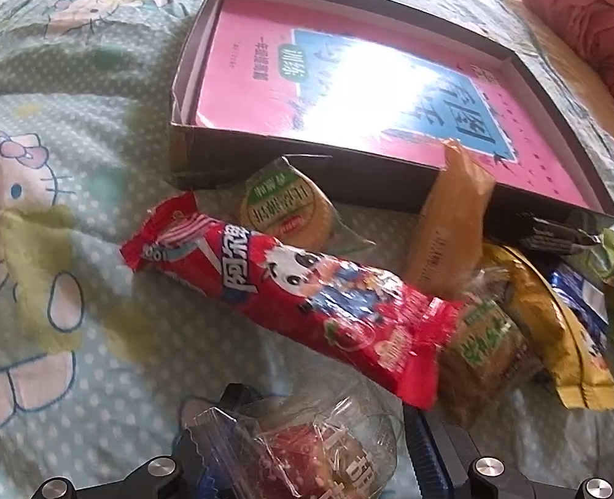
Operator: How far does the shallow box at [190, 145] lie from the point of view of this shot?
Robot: 145 millimeters
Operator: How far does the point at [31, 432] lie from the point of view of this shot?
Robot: 90 millimeters
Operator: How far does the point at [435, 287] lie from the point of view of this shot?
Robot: 157 millimeters
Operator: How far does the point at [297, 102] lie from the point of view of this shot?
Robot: 211 millimeters
